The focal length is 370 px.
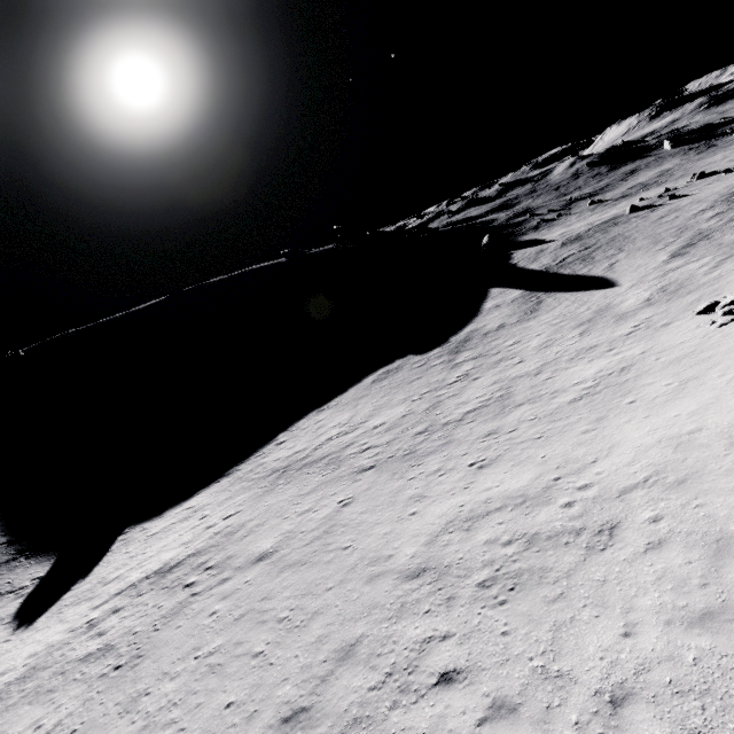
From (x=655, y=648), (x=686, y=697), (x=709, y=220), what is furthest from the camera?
(x=709, y=220)

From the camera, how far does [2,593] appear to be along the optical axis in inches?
1024

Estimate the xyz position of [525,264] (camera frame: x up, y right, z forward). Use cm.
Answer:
(1438, 2225, 5141)

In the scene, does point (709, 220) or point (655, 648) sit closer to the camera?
point (655, 648)

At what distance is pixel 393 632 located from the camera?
994 centimetres

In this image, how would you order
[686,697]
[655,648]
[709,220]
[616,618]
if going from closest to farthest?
1. [686,697]
2. [655,648]
3. [616,618]
4. [709,220]

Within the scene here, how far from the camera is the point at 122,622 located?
55.6ft

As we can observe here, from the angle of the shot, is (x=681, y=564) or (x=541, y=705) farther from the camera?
(x=681, y=564)

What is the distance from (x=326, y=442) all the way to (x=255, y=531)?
912 cm

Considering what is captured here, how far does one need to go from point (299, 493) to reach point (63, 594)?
56.9 ft

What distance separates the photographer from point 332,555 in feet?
46.6

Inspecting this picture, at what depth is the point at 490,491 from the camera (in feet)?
45.1

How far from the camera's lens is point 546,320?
3195cm

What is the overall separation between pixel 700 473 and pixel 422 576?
8.33 m

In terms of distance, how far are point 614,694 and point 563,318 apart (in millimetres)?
28471

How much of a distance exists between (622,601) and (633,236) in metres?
44.2

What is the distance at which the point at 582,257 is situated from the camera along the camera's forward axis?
4272 centimetres

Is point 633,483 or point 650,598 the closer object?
point 650,598

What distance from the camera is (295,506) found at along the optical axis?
64.8ft

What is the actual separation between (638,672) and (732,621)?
1.96 meters

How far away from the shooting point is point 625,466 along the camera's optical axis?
38.8ft

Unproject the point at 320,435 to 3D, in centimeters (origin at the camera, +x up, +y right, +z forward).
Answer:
(-546, -372, 2936)

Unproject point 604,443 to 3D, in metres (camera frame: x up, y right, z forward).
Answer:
(-2.80, 8.74, 13.48)
